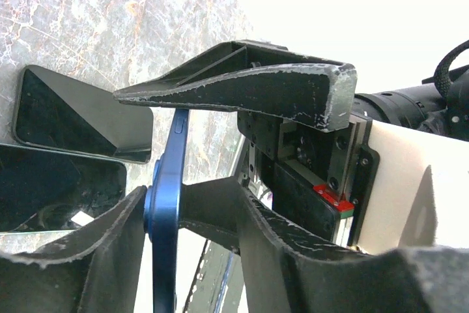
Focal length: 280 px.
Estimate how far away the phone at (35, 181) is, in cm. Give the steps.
True span ≈ 7.0 cm
Edges: (29, 231), (40, 149)
Apparent span = √((40 - 29)² + (231 - 149)²) = 83 px
Distance = focal length × true span / apparent span = 280 × 7.0 / 83 = 23.6 cm
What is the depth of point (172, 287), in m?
0.096
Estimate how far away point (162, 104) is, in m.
0.144
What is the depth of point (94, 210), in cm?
27.6
